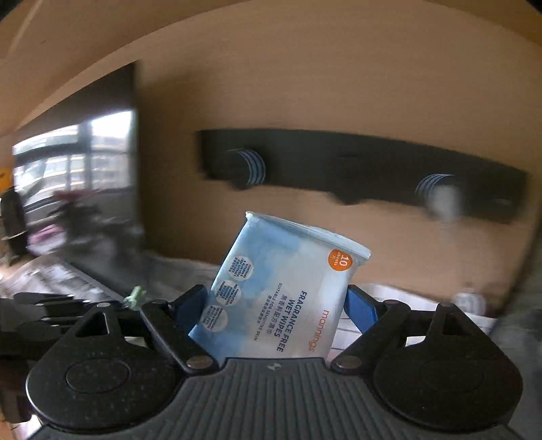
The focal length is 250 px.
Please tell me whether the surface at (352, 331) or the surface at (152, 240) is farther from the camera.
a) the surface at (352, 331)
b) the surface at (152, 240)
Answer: b) the surface at (152, 240)
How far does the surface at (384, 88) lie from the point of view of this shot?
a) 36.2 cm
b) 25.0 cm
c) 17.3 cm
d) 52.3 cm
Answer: b) 25.0 cm
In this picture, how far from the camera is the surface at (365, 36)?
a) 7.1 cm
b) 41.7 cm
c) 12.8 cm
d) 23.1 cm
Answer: d) 23.1 cm
